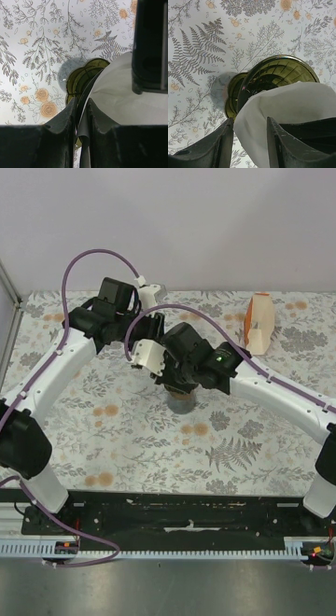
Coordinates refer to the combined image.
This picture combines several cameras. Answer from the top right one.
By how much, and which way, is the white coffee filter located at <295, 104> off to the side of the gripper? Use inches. 2.0 right
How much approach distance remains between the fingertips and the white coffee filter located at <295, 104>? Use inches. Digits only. 1.4
